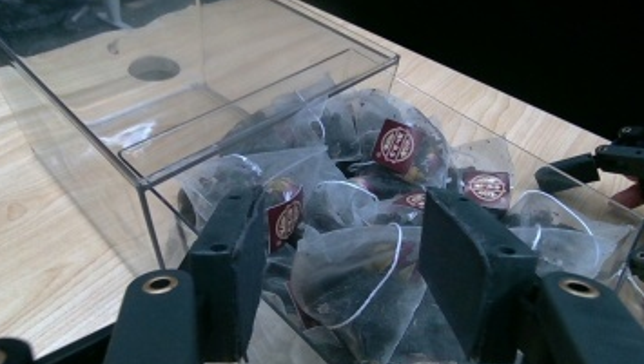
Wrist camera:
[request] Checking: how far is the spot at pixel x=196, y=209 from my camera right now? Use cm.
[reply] Around 13.9cm.
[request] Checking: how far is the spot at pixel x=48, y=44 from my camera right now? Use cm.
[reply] Around 24.6cm.
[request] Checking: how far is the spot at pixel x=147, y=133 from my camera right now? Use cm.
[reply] Around 30.8cm.
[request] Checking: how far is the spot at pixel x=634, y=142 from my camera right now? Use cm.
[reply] Around 29.8cm.
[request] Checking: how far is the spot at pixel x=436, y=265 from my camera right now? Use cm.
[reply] Around 9.3cm.
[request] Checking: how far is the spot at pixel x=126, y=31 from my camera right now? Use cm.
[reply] Around 28.2cm.
